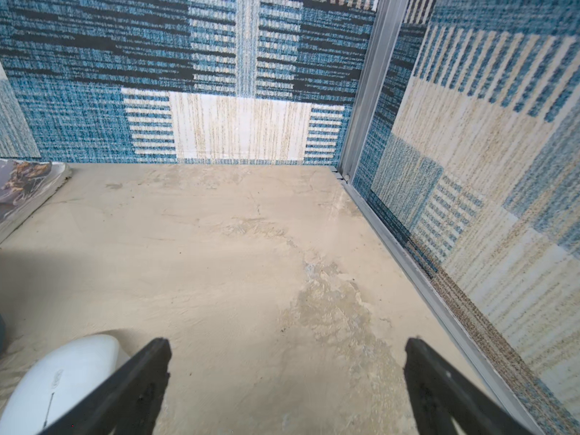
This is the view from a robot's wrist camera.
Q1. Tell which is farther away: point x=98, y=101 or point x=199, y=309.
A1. Point x=98, y=101 lies farther out.

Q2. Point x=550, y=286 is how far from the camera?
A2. The camera is 23.7cm from point x=550, y=286.

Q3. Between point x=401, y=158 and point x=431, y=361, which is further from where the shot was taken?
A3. Point x=401, y=158 is farther.

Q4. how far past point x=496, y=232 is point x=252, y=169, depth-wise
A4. That's about 18.3cm.

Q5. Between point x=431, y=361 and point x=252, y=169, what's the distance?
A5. Straight line: 42.1cm.

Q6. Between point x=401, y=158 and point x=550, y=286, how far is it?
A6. Looks like 24.5cm.

